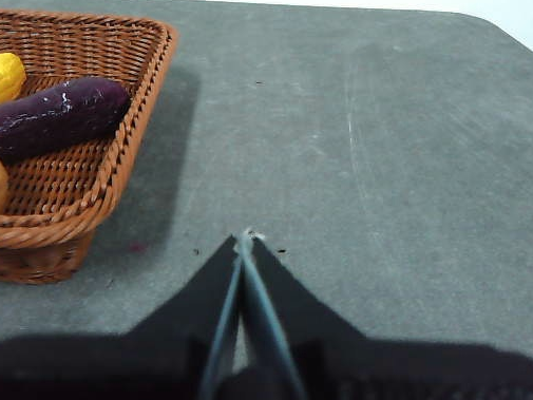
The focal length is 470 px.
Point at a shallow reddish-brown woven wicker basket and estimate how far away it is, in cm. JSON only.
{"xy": [64, 191], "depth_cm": 31.0}
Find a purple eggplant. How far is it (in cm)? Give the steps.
Location: (81, 110)
Endpoints: (34, 94), (50, 150)
Size in the image = √((50 − 34)² + (150 − 94)²) = 58 px
Actual size ≈ 4.0 cm
Distance from the camera = focal length × actual size ÷ size in the image = 470 × 4.0 ÷ 58 = 32.4 cm
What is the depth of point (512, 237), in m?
0.321
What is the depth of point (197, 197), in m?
0.330
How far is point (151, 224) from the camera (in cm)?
30.5
